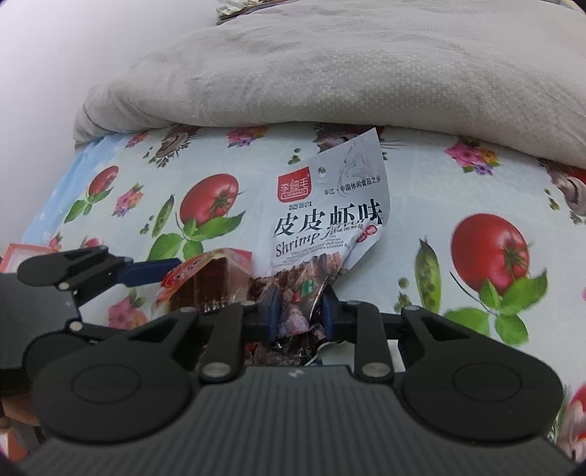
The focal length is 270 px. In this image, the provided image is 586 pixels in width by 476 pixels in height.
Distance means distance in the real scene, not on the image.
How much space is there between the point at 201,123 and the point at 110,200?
173 mm

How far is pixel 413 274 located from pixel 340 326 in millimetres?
99

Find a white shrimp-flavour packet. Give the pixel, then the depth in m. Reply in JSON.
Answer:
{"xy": [329, 205], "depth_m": 0.174}

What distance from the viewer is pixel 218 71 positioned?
0.29 meters

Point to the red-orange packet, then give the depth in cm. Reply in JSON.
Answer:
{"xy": [205, 278], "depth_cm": 14.2}

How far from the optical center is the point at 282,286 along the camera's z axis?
13.9 cm

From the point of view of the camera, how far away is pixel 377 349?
0.214 ft

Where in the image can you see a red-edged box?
[21,253]

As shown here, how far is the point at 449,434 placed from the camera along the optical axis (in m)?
0.03

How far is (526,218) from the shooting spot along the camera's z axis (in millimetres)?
166

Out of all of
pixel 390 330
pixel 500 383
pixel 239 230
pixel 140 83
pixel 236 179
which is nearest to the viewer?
pixel 500 383

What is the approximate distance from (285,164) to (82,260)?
202 millimetres

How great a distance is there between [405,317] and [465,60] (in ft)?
0.78

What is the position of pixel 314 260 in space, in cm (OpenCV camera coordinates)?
(0.9, 1.8, 14.4)

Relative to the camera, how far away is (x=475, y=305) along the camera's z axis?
14.5 cm

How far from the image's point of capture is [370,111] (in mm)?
235

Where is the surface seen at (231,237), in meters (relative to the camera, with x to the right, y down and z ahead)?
(-0.056, 0.009, 0.227)

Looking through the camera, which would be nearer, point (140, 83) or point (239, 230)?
point (239, 230)

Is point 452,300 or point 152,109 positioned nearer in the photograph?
point 452,300

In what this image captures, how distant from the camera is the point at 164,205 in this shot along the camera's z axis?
0.28 m
